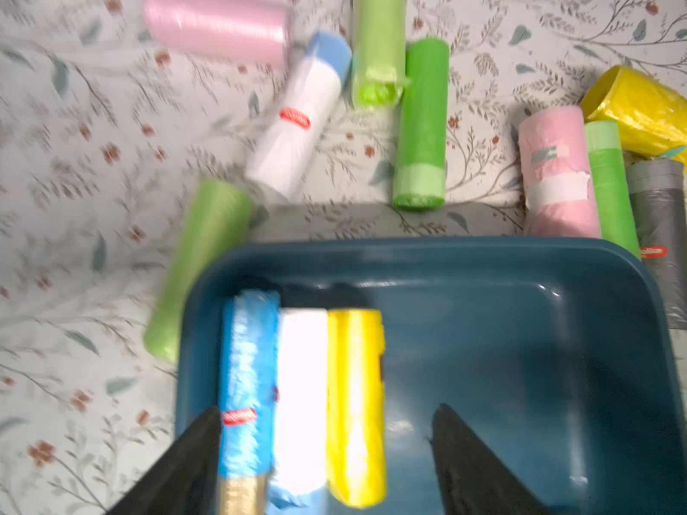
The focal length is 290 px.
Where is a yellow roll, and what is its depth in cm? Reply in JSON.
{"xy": [357, 478], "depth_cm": 20.1}
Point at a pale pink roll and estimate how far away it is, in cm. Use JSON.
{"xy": [560, 201], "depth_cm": 25.1}
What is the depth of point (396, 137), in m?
0.294
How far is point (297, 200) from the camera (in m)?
0.279
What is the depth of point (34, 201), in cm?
26.2
